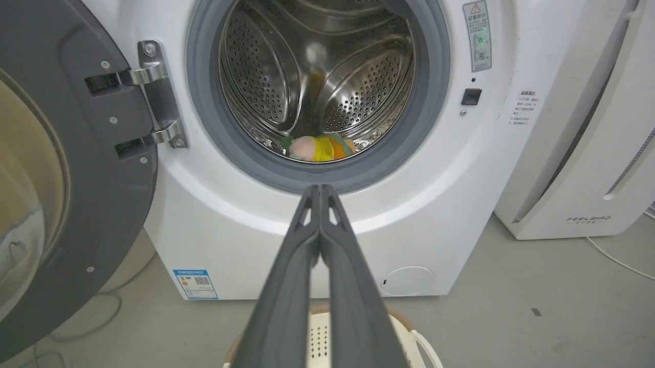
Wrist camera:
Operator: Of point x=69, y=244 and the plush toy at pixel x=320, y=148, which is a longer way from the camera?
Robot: plush toy at pixel x=320, y=148
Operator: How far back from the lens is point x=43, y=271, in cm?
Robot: 26.6
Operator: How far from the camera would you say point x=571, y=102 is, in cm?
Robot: 55.6
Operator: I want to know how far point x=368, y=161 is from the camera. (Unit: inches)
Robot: 16.8
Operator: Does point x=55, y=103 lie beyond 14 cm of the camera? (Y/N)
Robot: Y.
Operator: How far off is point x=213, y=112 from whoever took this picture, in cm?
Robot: 34.5
